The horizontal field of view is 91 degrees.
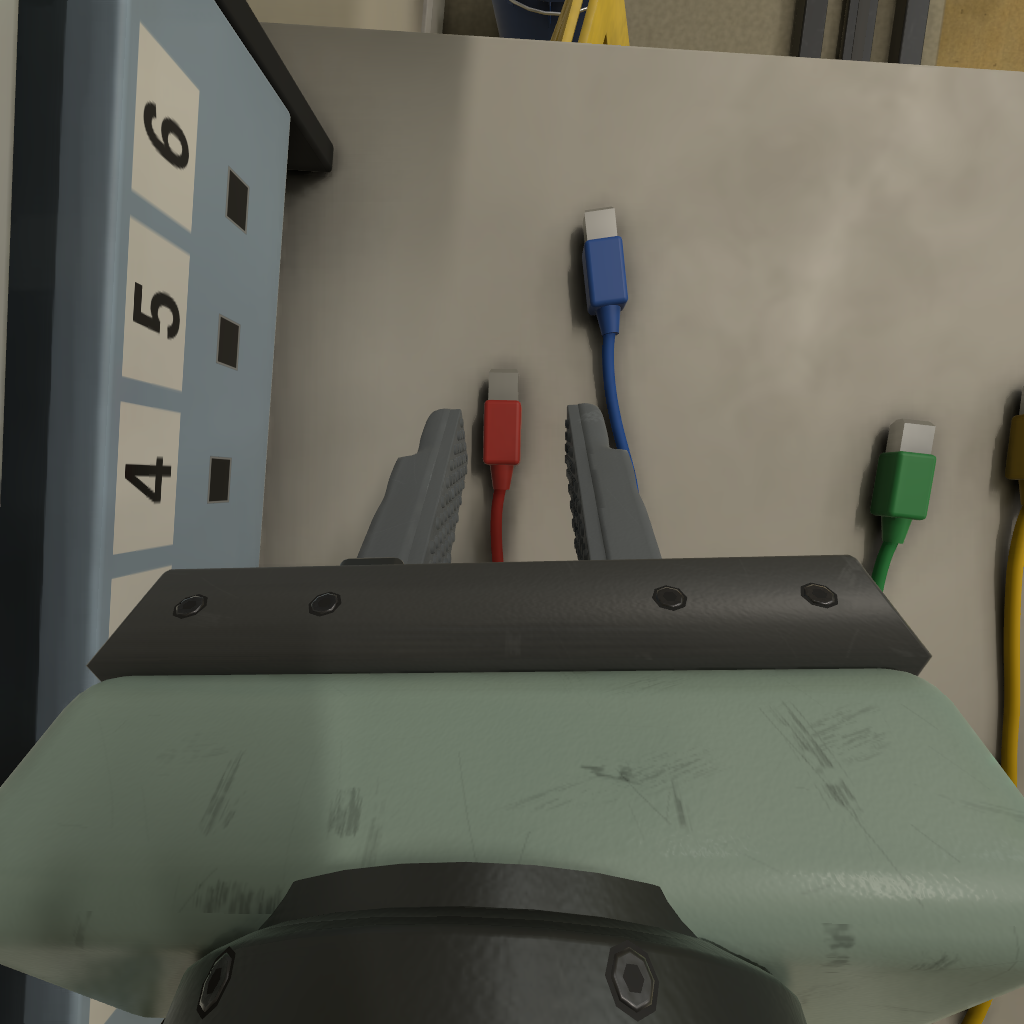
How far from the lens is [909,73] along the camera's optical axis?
0.20 meters

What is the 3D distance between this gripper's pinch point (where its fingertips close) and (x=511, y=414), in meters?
0.04

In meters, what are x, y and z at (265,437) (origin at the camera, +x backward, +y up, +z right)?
(-0.179, 0.027, -0.089)

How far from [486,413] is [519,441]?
17mm

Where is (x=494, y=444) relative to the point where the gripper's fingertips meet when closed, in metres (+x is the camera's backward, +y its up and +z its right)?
(-0.038, 0.002, -0.008)

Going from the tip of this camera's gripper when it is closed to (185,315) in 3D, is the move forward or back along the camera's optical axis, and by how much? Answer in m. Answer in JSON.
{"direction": "back", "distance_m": 0.028}

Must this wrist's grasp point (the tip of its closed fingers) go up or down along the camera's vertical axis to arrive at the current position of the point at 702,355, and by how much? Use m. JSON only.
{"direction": "up", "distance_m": 0.040}

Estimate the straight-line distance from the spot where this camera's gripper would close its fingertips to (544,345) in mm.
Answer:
66

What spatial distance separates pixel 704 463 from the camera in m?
0.21

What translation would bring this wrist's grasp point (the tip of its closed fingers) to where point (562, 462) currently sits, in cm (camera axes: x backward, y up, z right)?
(-5.0, -0.4, 2.0)

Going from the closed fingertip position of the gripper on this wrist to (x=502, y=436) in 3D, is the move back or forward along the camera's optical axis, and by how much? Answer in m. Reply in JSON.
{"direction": "forward", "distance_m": 0.038}

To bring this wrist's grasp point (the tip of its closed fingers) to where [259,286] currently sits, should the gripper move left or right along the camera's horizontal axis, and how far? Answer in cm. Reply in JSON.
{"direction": "left", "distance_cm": 8.5}

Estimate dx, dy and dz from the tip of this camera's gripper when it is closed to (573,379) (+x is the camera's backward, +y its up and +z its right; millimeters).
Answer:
(-48, 30, 25)

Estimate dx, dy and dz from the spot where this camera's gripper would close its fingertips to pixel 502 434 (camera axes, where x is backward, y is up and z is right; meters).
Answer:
(-0.038, 0.006, -0.005)

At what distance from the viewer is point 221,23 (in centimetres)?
13.6

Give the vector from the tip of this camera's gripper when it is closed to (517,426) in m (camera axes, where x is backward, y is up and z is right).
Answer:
(-0.037, 0.009, 0.001)

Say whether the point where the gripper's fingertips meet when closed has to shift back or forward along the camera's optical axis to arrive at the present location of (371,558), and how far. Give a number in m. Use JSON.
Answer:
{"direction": "back", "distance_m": 0.066}

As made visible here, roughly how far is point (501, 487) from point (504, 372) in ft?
0.15

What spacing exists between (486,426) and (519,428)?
0.52 inches

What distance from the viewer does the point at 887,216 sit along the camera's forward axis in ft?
0.66
